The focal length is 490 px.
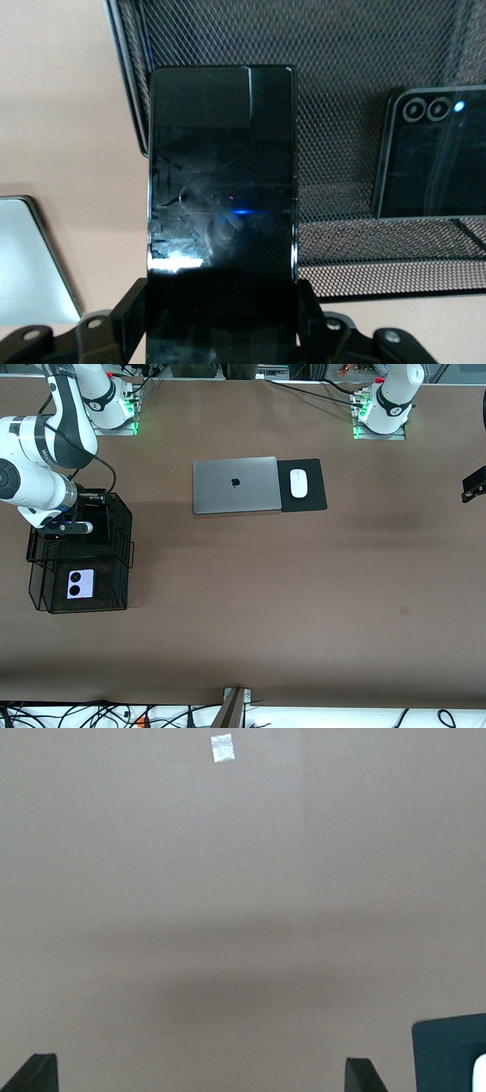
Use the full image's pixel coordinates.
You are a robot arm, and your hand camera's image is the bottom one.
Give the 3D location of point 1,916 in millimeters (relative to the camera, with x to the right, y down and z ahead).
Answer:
(-298, 8, 595)

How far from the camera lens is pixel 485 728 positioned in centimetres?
55.0

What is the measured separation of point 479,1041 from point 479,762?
1.114 ft

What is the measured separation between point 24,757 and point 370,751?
15.97 inches

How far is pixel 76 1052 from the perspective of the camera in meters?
0.63

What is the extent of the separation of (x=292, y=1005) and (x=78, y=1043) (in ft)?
0.90

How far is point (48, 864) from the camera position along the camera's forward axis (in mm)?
583

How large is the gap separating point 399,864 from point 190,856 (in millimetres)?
250

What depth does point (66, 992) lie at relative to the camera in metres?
0.61

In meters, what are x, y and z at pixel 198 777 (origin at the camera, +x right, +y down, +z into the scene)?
(-0.052, -0.156, 0.563)

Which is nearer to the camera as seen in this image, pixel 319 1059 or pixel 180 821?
pixel 180 821

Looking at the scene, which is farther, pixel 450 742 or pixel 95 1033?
pixel 95 1033

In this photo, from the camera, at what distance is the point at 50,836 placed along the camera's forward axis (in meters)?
0.58

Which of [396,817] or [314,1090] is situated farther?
[314,1090]

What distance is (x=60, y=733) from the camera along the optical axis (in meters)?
0.56

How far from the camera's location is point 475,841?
0.57 metres

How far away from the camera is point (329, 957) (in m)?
0.60
